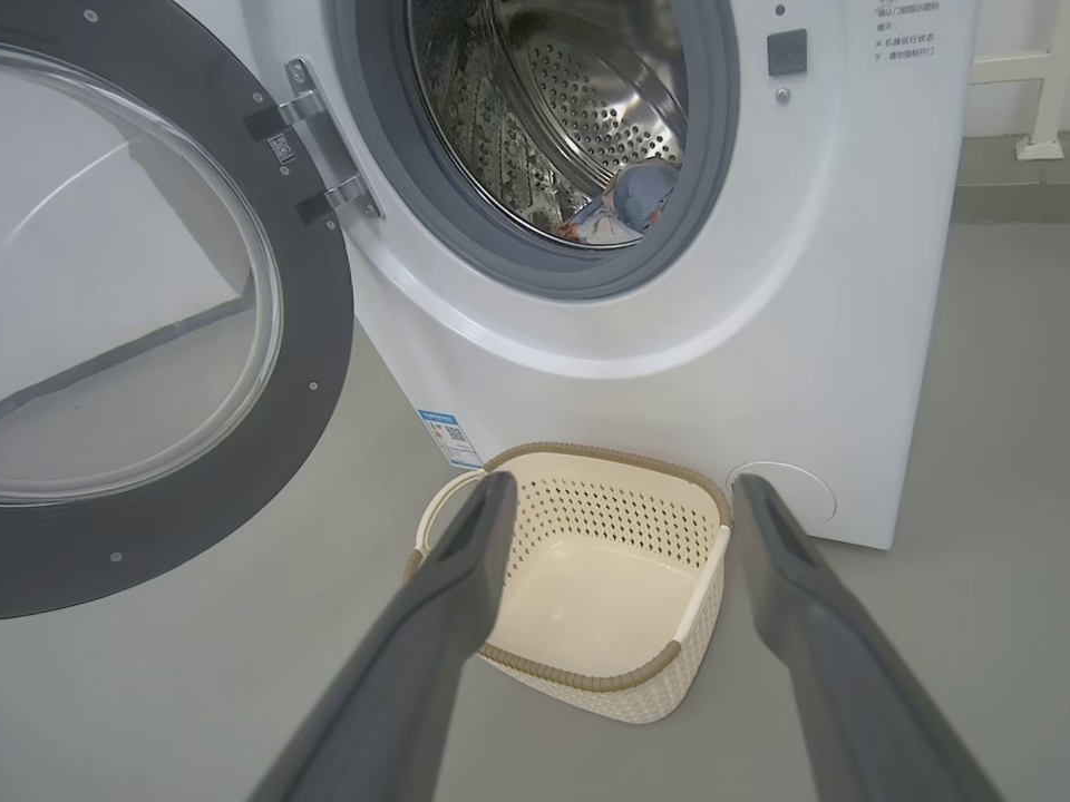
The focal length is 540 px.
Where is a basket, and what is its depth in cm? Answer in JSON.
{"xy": [612, 594], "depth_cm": 57.2}
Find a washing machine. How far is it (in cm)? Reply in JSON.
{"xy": [221, 179], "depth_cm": 40.4}
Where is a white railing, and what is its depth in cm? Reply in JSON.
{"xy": [1052, 65], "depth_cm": 75.6}
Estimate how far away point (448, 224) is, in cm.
48.9
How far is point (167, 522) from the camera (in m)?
0.433
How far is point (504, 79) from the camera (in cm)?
62.1
